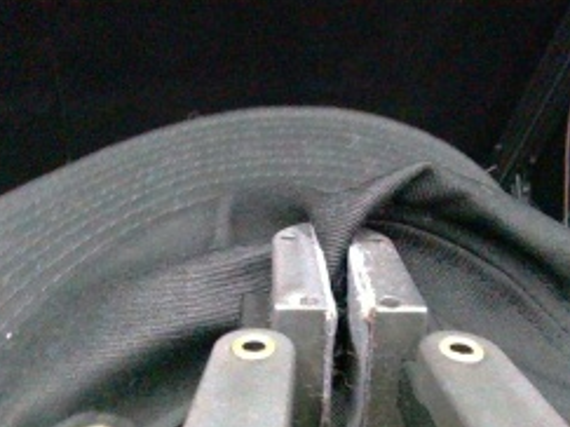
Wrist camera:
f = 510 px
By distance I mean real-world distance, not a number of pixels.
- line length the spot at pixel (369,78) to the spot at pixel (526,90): 44.3 cm
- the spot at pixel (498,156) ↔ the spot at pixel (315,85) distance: 59.5 cm
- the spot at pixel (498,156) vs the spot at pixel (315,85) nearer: the spot at pixel (315,85)
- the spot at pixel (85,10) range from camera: 91.0 cm
